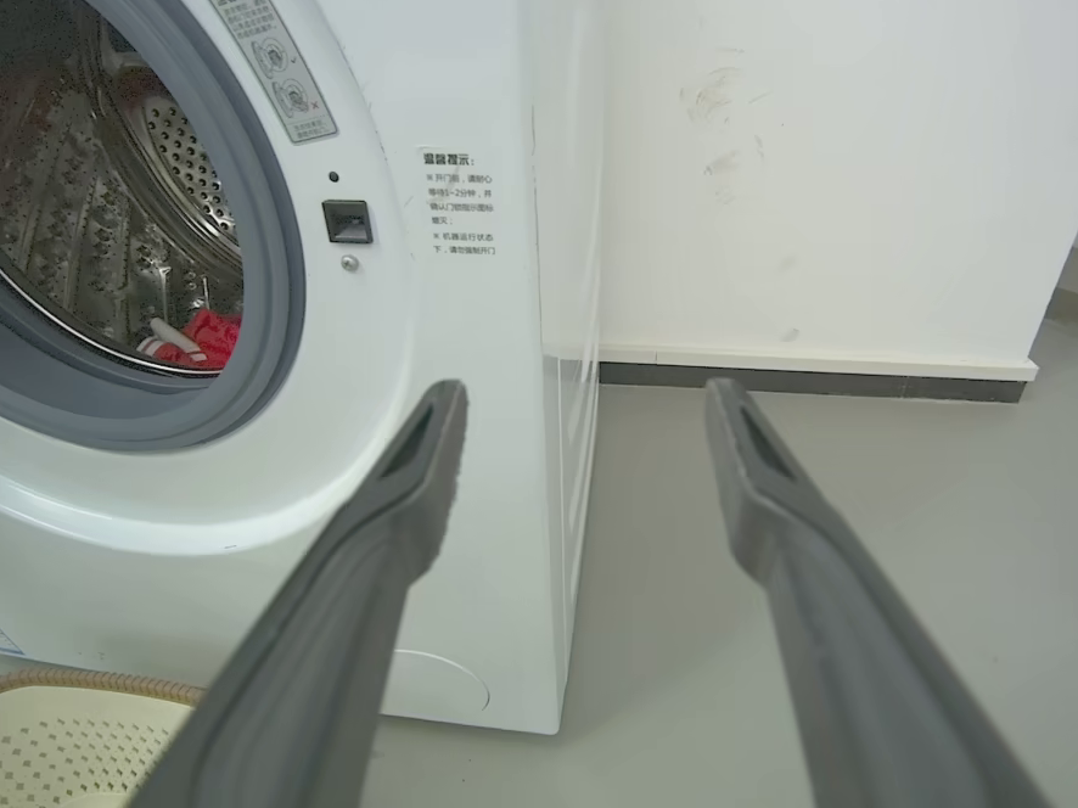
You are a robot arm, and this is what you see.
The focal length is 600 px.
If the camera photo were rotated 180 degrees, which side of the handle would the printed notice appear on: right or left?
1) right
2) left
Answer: 1)
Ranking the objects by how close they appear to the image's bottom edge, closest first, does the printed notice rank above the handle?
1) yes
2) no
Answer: 2)
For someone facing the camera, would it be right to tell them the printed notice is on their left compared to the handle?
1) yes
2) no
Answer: 2)
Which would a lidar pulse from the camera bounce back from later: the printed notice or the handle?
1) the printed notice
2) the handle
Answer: 1)
